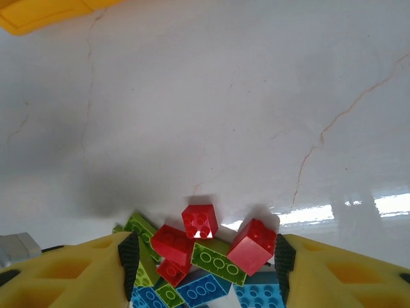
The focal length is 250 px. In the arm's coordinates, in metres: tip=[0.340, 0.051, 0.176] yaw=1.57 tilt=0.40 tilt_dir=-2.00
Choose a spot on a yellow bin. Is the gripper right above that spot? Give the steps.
Yellow bin: pixel (38, 13)
Spot straight below the gripper: (269, 142)
Offset right in the picture ≈ -0.227 m
Offset up in the picture ≈ 0.120 m
Picture right, in the arm's axes = (cos(yaw), sin(yaw)) = (cos(1.57), sin(1.57)) = (0.001, 1.000)
Picture up, in the arm's axes = (-sin(yaw), cos(yaw)) = (-1.000, 0.001)
Move = offset right * picture right + offset up * picture up = -0.227 * (0.001, 1.000) + 0.120 * (-1.000, 0.001) = (-0.120, -0.227) m
New position = tip + move = (0.340, 0.051) + (-0.120, -0.227) = (0.220, -0.176) m
Length of the move = sqrt((-0.120)^2 + (-0.227)^2) = 0.257 m
Lined up (within 0.02 m)? 0.257 >= 0.02, so no
